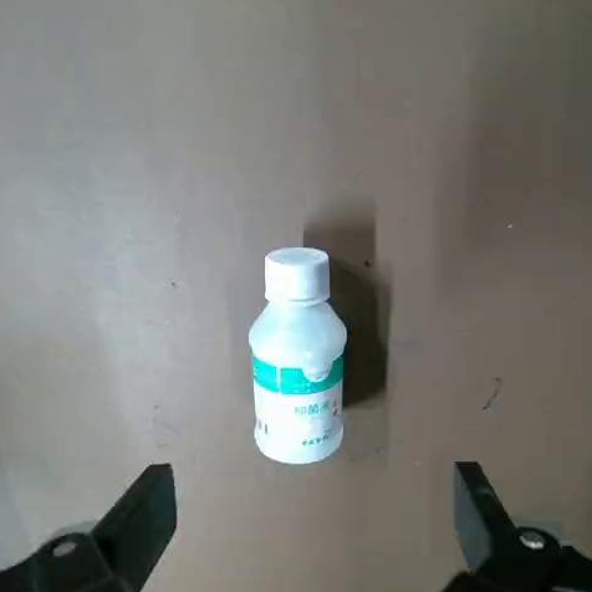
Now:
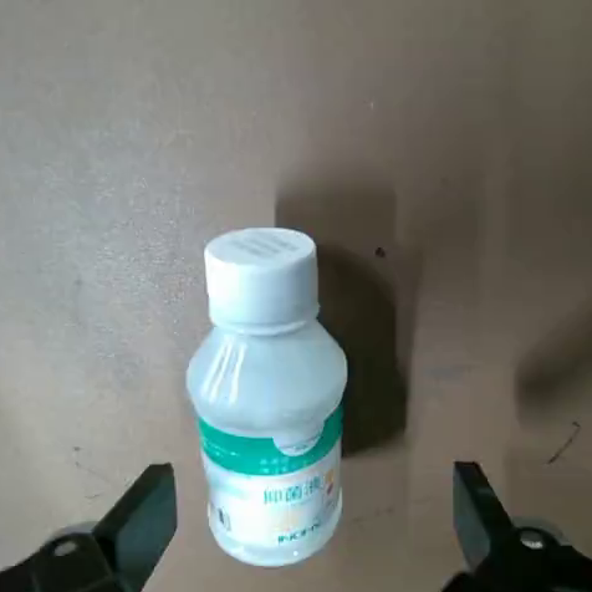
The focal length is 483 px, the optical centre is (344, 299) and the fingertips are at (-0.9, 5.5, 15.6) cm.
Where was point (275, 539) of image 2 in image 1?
[300, 442]
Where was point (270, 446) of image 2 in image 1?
[300, 374]
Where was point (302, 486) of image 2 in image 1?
[318, 405]
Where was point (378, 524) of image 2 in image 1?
[368, 461]
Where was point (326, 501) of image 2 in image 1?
[333, 421]
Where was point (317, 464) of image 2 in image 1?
[328, 391]
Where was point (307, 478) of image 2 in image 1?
[322, 400]
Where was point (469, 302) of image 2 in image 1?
[424, 297]
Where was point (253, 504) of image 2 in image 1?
[287, 415]
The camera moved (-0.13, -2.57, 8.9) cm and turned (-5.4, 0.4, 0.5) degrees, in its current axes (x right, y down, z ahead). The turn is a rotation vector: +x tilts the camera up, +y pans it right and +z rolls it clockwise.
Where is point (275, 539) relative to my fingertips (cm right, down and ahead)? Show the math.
In image 1: (300, 442)
Lens distortion: small
Corrected for the turn = (300, 442) rotated by (5.4, -0.4, -0.5) degrees = (299, 394)
Shift in y = 394 - 539 = -145 px
Pixels from centre = 394 - 299 = 95 px
Depth = (focal length * move down - pixels from centre * move ahead) / shift = (483 * (-2.57) - 95 * 8.9) / (-145) = (-1241.31 - 845.5) / (-145) = -2086.81 / (-145) = 14.4 cm
Right of the camera = (x - centre x) * depth / focal length = (275 - 344) * 14.4 / 483 = -2.1 cm
Down from the camera = (y - centre y) * depth / focal length = (539 - 299) * 14.4 / 483 = 7.2 cm
Offset = (right, down, depth) - fingertips = (-2.1, 7.2, 14.4) - (-0.9, 5.5, 15.6) = (-1.2, 1.7, -1.2) cm
Would closing now pinch that exact spot? maybe
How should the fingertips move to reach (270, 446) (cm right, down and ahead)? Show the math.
In image 1: (300, 374)
Lens distortion: small
Corrected for the turn = (300, 374) rotated by (5.4, -0.4, -0.5) degrees = (298, 328)
Shift in y = 328 - 446 = -118 px
Pixels from centre = 328 - 299 = 29 px
Depth = (focal length * move down - pixels from centre * move ahead) / shift = (483 * (-2.57) - 29 * 8.9) / (-118) = (-1241.31 - 258.1) / (-118) = -1499.41 / (-118) = 12.7 cm
Right of the camera = (x - centre x) * depth / focal length = (270 - 344) * 12.7 / 483 = -1.9 cm
Down from the camera = (y - centre y) * depth / focal length = (446 - 299) * 12.7 / 483 = 3.9 cm
Offset = (right, down, depth) - fingertips = (-1.9, 3.9, 12.7) - (-0.9, 5.5, 15.6) = (-1.0, -1.6, -2.9) cm
Would closing now pinch that exact spot? no
